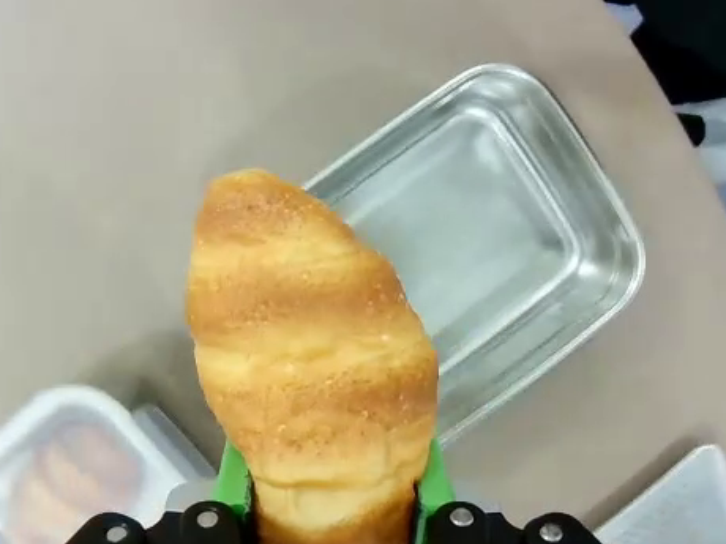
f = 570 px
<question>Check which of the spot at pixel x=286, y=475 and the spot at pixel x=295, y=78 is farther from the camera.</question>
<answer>the spot at pixel x=295, y=78</answer>
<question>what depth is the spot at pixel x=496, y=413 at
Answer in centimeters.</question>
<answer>roughly 30.6 cm</answer>
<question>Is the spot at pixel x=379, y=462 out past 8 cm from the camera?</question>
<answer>yes</answer>
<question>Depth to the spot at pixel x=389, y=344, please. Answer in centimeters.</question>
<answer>roughly 11.3 cm</answer>
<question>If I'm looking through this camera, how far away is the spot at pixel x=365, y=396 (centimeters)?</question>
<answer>roughly 10.7 cm</answer>
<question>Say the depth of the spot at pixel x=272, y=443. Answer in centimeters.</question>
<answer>roughly 10.4 cm</answer>
